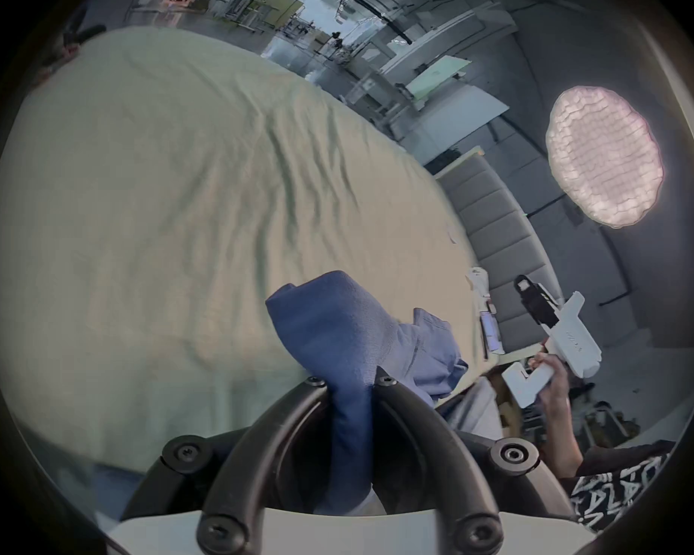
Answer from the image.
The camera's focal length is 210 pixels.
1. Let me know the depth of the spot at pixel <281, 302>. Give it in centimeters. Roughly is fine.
12 cm
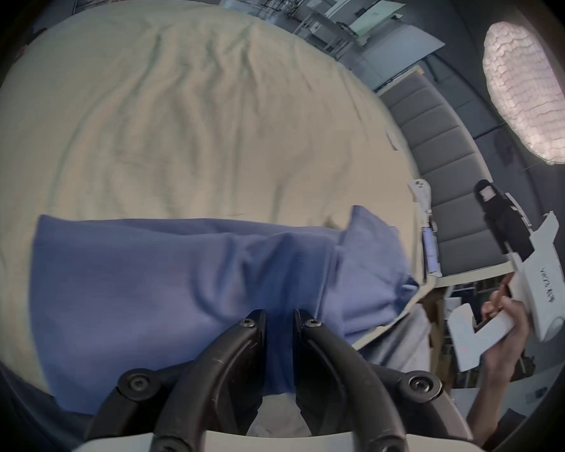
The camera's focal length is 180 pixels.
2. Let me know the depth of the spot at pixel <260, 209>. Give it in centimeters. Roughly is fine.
17 cm
